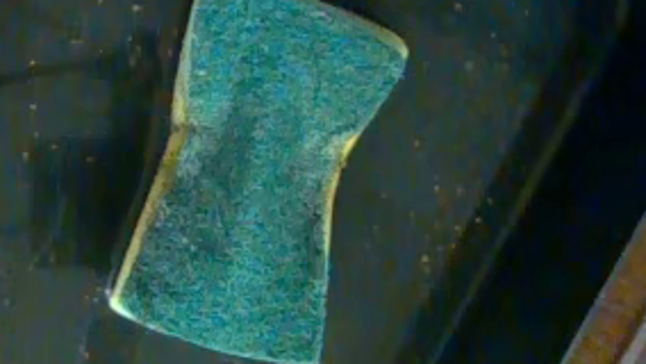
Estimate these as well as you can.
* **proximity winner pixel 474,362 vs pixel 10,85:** Pixel 10,85.
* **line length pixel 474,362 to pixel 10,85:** 0.156m.
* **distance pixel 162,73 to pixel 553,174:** 0.119m.
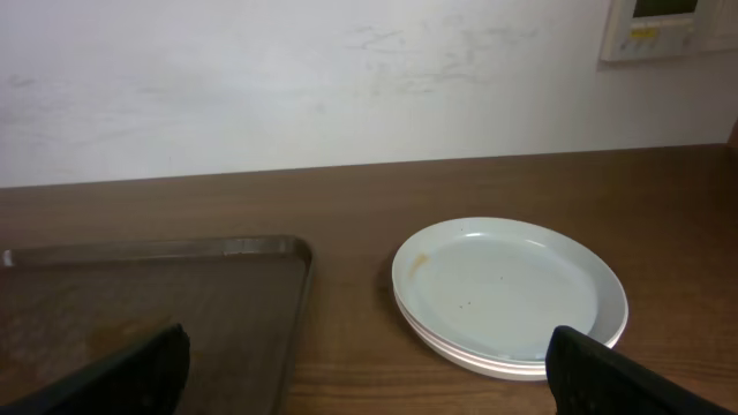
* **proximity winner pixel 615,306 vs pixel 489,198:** Pixel 615,306.
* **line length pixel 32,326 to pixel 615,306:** 0.509m.
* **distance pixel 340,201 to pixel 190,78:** 0.296m.
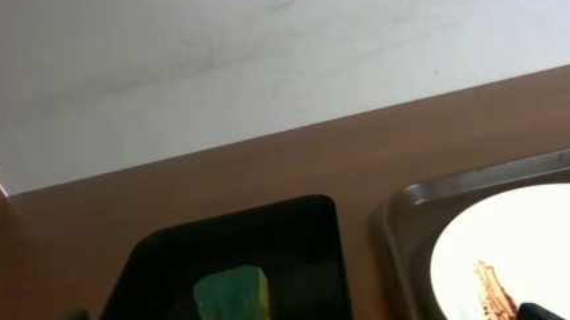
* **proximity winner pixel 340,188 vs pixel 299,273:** Pixel 299,273.
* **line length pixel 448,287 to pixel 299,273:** 0.126m.
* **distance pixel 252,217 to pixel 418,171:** 0.181m.
